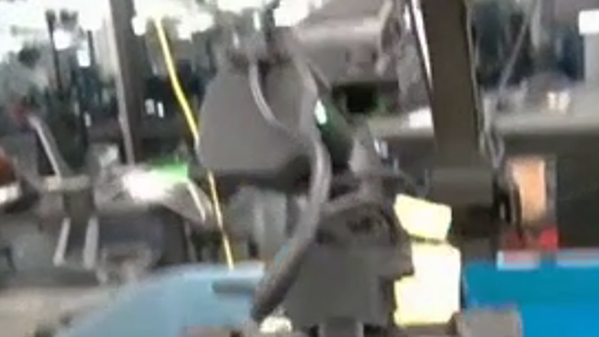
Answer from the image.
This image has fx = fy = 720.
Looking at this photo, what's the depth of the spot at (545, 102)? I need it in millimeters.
Its depth is about 1272 mm.

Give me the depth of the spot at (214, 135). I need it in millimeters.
That's 350 mm.

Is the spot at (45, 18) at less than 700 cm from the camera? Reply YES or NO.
YES

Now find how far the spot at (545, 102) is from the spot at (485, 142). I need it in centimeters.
Straight line: 62 cm.

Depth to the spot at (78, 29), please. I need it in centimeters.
I'd estimate 360 cm.

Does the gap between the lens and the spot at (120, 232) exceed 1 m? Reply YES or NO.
YES

